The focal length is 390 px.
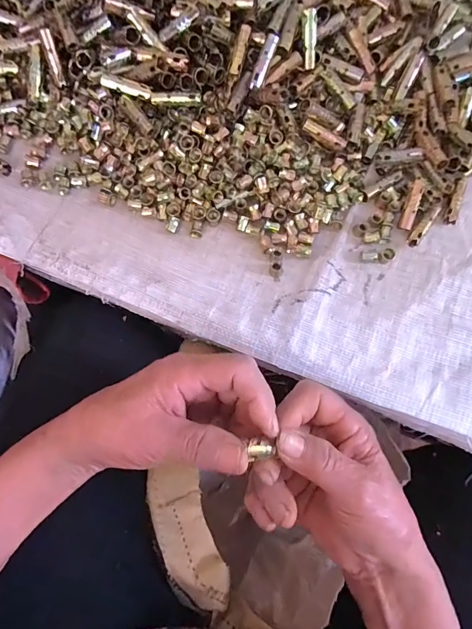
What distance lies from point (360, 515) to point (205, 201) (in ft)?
0.85

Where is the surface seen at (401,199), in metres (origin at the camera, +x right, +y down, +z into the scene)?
(0.141, -0.097, 0.331)

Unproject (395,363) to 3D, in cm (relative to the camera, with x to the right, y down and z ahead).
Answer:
(12.8, 3.9, 31.2)

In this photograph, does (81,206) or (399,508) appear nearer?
(399,508)

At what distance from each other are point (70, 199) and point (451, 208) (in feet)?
1.08

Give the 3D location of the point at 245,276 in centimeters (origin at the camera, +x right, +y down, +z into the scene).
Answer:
(0.8, -3.2, 33.3)

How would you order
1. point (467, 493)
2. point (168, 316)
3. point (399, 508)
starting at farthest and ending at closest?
point (467, 493) → point (168, 316) → point (399, 508)

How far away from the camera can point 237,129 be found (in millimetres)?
328

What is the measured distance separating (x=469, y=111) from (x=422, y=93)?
4.4 centimetres

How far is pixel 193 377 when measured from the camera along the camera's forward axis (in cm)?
22.2

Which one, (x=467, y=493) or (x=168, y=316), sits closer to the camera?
(x=168, y=316)

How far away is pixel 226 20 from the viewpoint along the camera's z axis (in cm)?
31.1

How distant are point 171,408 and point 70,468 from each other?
0.264ft

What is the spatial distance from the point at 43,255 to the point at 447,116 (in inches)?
14.37

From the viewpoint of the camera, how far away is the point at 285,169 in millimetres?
330

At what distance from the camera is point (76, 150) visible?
0.34 meters

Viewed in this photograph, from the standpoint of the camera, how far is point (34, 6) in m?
0.33

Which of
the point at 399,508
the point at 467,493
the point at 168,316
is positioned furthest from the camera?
the point at 467,493

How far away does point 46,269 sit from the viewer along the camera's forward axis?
0.33 metres

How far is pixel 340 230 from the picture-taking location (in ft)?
1.10

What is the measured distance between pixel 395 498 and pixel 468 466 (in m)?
0.18

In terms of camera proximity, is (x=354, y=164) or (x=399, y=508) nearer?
(x=399, y=508)

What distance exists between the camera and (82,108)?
13.42 inches
